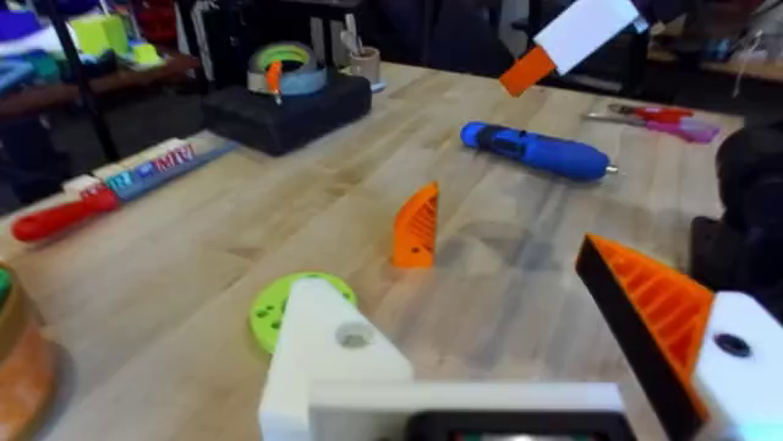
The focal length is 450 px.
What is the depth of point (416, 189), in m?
0.575
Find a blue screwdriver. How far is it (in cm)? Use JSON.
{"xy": [537, 150], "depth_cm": 59.4}
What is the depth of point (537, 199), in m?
0.556
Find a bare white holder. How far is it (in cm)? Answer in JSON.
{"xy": [326, 355], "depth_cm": 10.1}
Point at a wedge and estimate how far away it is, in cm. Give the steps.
Location: (416, 227)
Opposite edges: (394, 223), (435, 226)
Apparent size = sqrt((435 - 394)**2 + (226 - 223)**2) = 41 px
Real size ~ 4.0 cm
Depth = focal length * real size / apparent size = 450 * 4.0 / 41 = 43.9 cm
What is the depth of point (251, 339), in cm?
37.1
